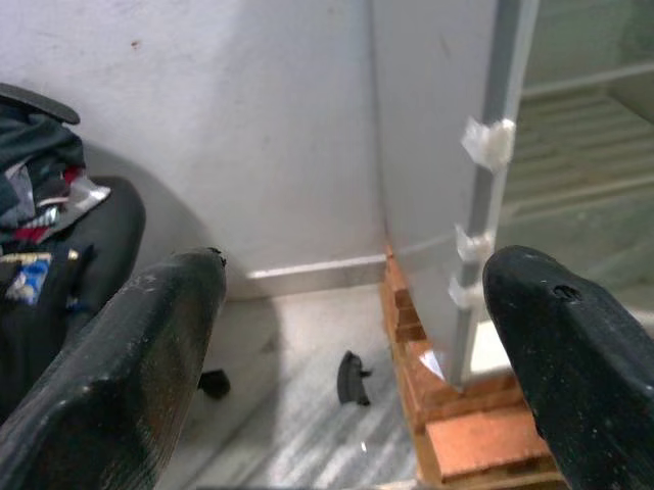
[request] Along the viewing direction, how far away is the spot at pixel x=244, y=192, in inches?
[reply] approx. 34.7 inches
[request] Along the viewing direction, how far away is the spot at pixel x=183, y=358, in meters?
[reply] approx. 0.075 meters
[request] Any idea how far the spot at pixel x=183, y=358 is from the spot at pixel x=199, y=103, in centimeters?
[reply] approx. 76.6 centimeters
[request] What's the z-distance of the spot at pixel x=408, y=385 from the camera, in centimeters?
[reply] approx. 75.5 centimeters
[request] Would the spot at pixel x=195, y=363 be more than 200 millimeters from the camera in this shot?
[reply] no
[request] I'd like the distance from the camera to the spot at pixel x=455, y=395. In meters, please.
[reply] approx. 0.688 meters
